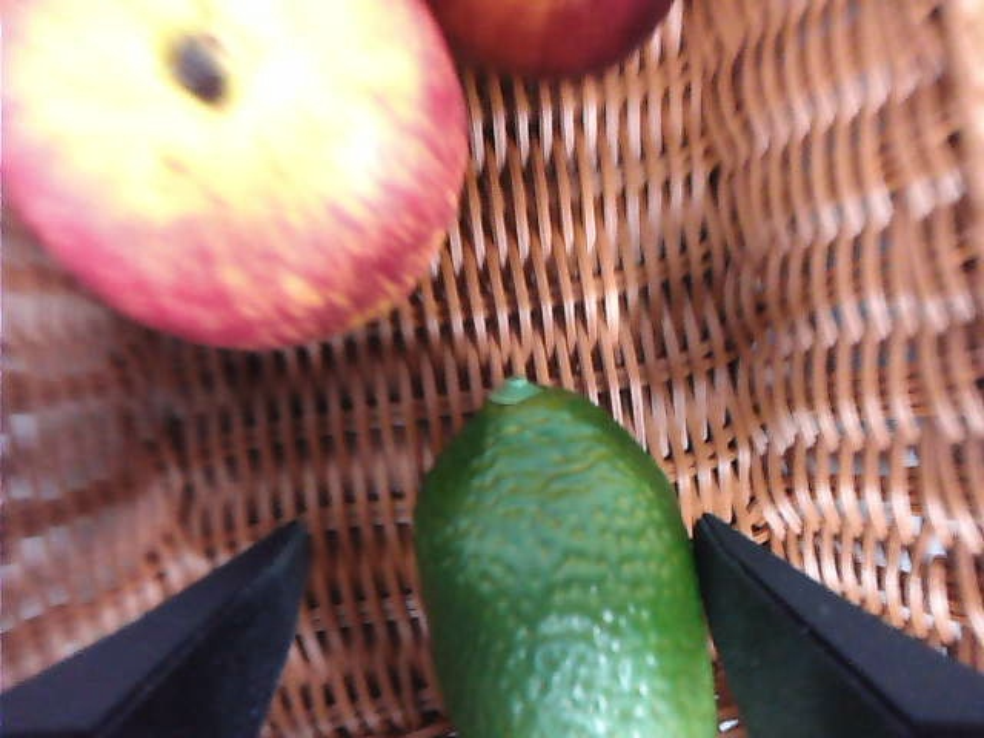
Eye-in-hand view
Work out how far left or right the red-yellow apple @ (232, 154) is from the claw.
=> 3.6 centimeters to the left
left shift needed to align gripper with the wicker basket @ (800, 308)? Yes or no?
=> no
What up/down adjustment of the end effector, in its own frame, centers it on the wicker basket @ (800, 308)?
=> 3.1 centimeters up
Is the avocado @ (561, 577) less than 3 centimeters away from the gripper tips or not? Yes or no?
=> yes
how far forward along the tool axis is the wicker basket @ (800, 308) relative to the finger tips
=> 4.0 centimeters
